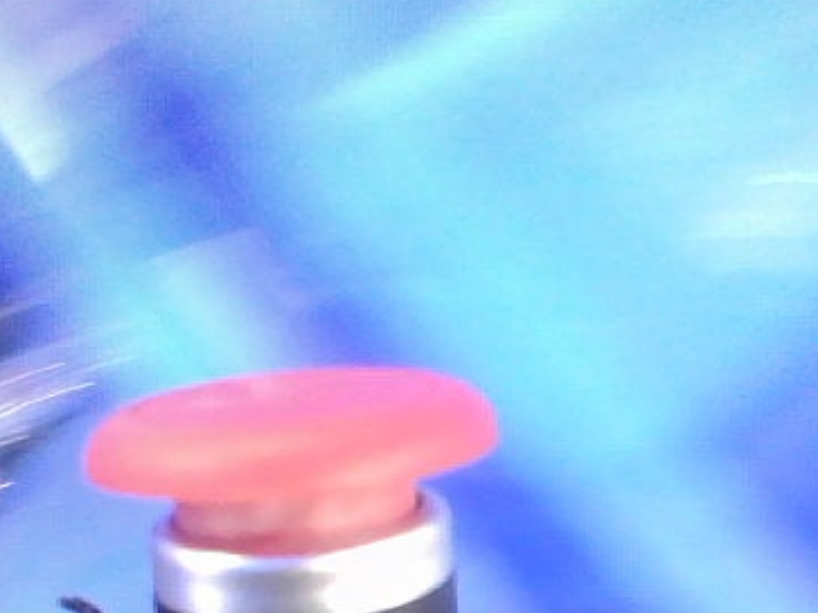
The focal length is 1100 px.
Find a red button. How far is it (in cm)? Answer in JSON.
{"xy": [287, 463], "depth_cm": 8.5}
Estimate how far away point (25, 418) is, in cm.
33.8
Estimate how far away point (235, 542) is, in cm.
9.1
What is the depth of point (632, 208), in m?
0.408
